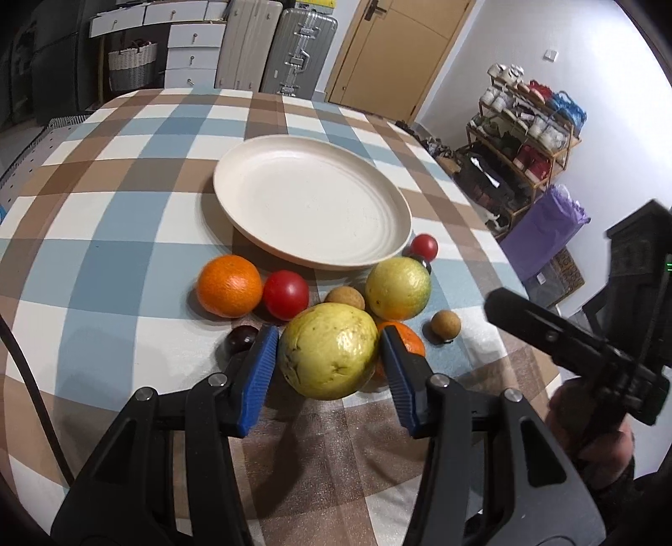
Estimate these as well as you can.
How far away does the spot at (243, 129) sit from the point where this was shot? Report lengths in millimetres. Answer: 324 millimetres
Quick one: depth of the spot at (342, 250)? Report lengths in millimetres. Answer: 227 millimetres
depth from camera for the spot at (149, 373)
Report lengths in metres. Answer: 0.117 metres
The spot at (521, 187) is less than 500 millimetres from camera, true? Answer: no
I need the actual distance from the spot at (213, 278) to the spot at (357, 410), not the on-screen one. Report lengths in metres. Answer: 0.121 metres
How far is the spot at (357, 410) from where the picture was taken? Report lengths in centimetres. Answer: 14.6 centimetres
